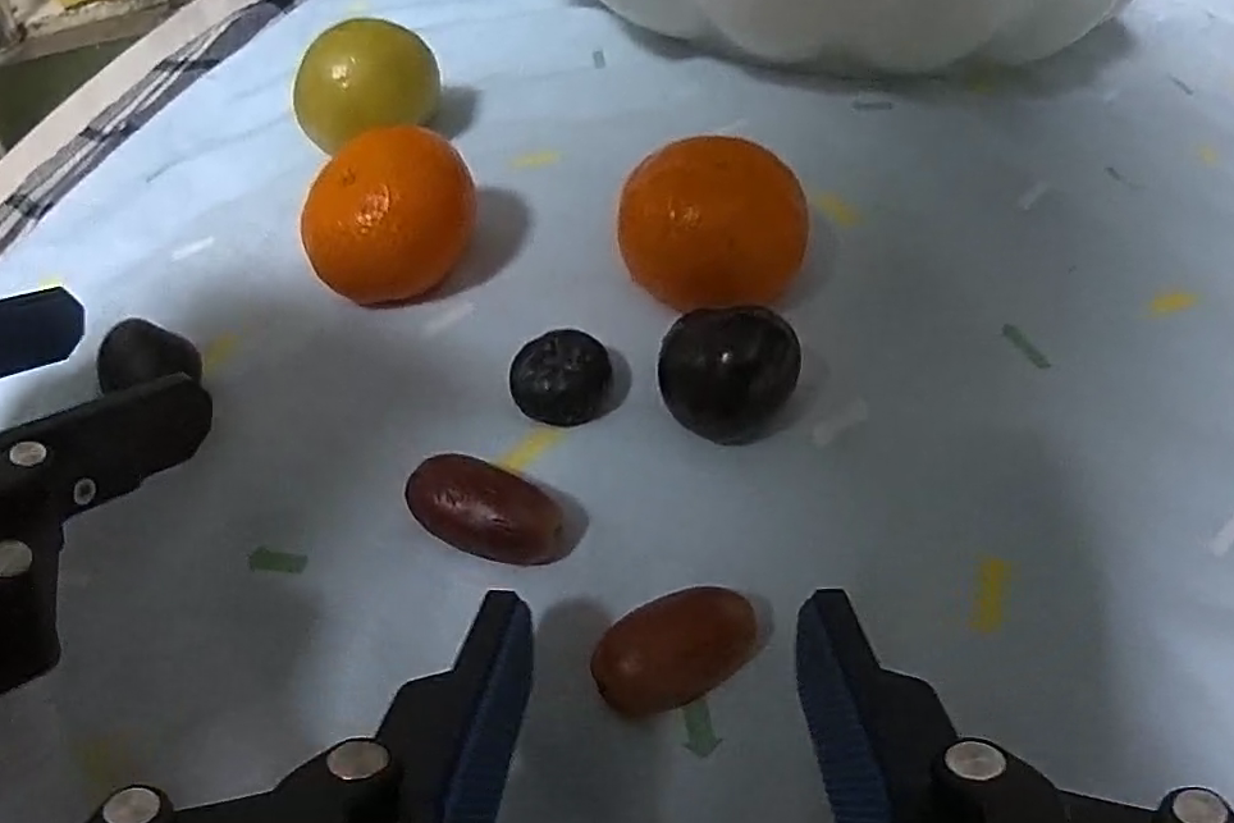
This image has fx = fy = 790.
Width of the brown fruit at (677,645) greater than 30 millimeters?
nope
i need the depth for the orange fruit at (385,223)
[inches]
6.8 inches
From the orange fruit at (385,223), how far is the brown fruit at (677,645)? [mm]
116 millimeters
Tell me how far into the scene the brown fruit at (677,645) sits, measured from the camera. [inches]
4.9 inches
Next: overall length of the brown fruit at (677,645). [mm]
29 millimeters
